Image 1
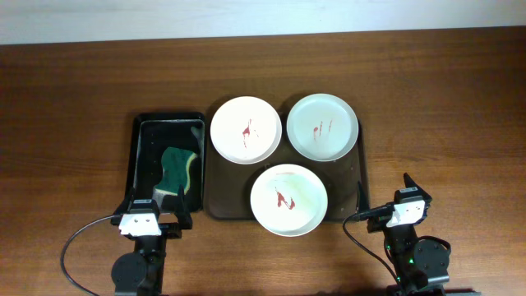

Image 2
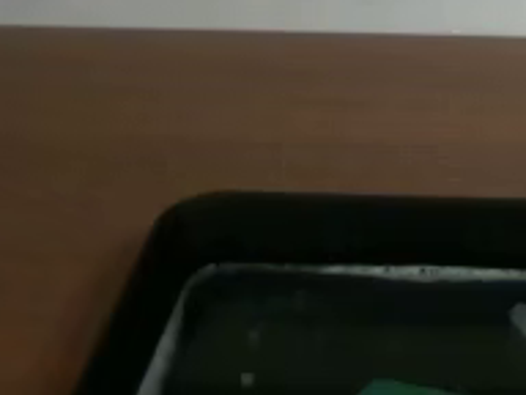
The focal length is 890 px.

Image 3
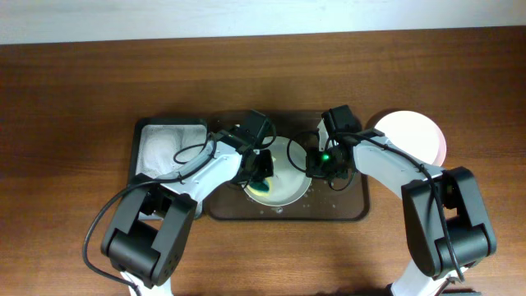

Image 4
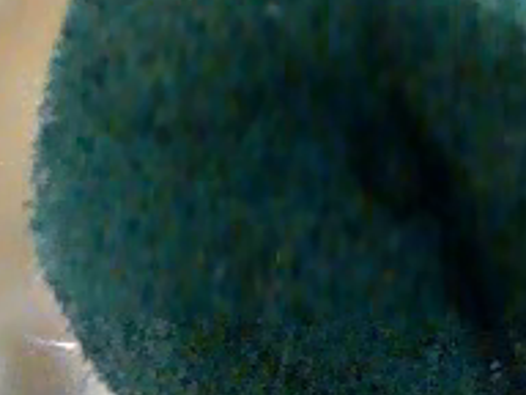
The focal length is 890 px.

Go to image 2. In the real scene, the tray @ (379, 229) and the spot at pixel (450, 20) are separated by 27.7 centimetres, point to point.
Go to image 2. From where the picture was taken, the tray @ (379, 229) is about 37.9 centimetres away.
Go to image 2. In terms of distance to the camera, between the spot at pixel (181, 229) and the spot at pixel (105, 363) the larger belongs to the spot at pixel (181, 229).
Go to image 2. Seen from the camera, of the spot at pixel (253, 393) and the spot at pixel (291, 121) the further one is the spot at pixel (291, 121).
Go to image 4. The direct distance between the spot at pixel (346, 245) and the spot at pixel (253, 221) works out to 0.8 centimetres.
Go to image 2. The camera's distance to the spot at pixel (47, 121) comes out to 56.4 centimetres.
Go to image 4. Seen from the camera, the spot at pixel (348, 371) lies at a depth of 7.9 centimetres.
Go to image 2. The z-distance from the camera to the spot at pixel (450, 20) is 60.6 centimetres.
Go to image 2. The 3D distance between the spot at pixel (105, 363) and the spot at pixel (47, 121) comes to 26.2 centimetres.
